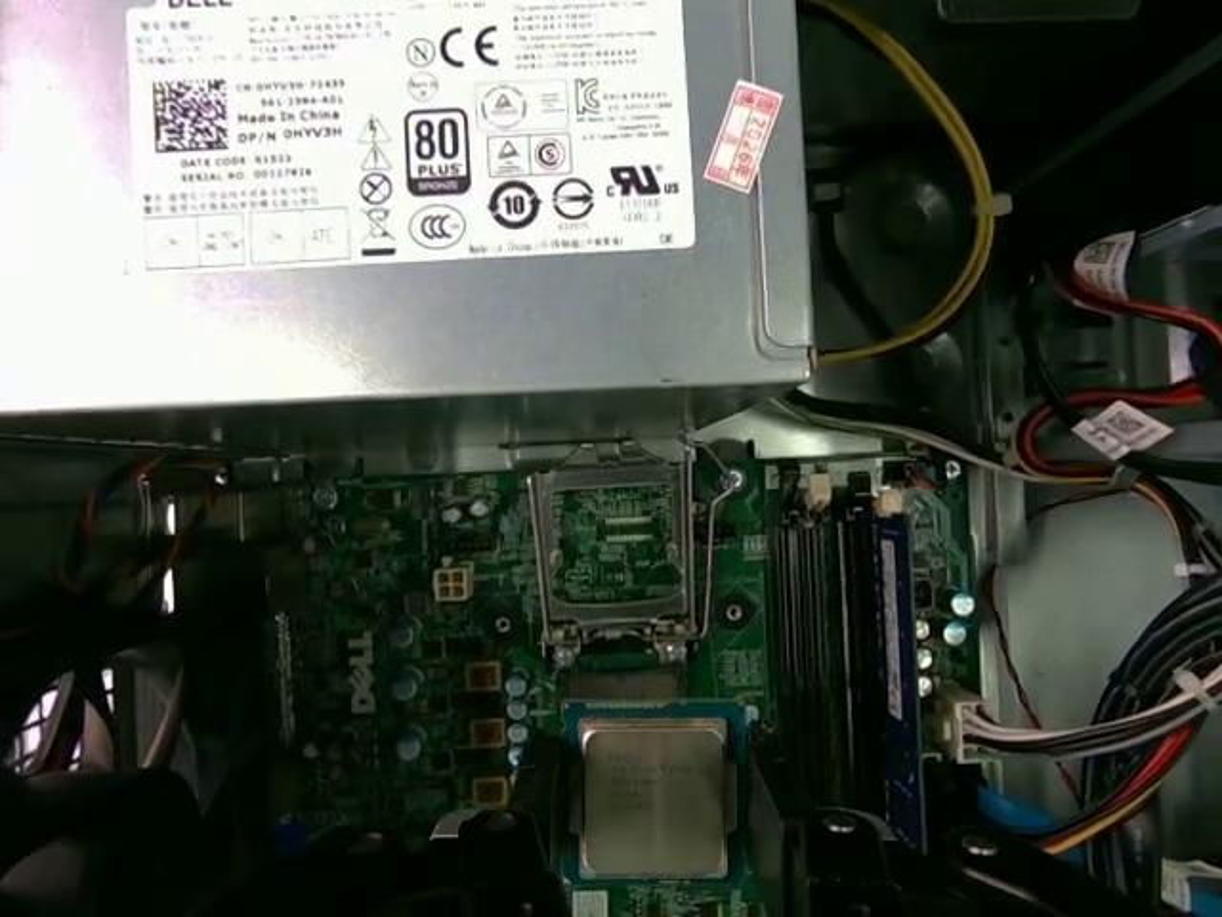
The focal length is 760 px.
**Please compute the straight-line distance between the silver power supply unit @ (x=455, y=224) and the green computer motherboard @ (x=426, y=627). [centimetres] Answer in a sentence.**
As the crow flies, the silver power supply unit @ (x=455, y=224) to the green computer motherboard @ (x=426, y=627) is 16.8 centimetres.

